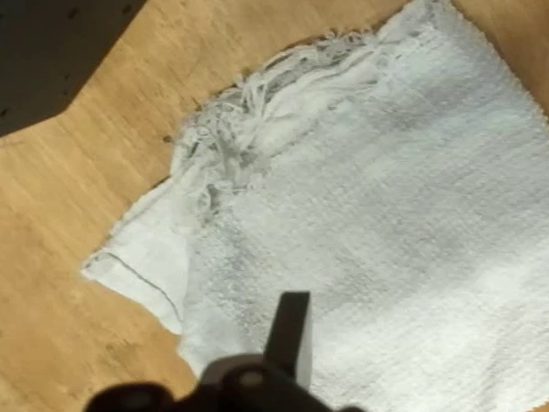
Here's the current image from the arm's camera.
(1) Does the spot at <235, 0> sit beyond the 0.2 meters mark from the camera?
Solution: Yes.
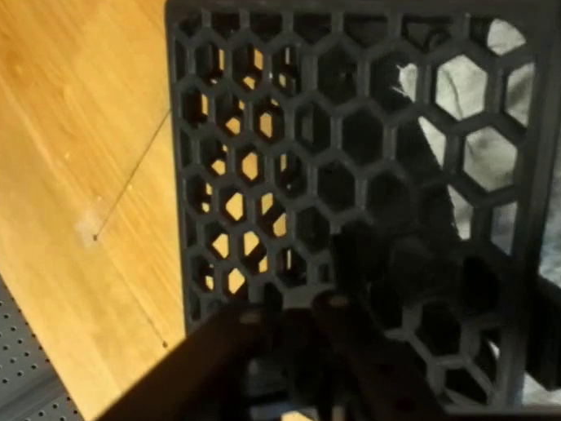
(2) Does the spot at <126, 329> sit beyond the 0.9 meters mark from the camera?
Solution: No.
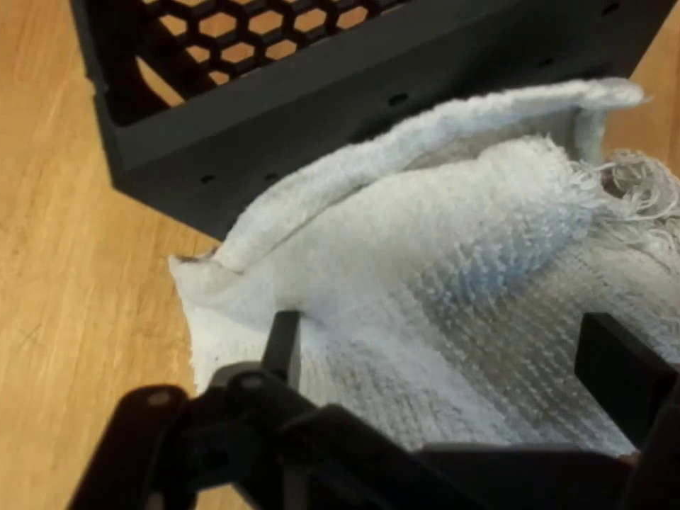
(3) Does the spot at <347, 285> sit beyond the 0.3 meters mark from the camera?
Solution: No.
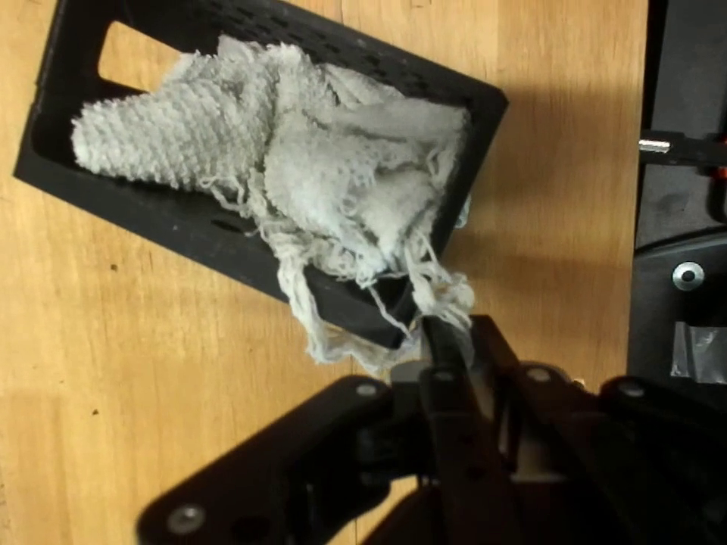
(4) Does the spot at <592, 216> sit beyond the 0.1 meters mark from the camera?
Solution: Yes.
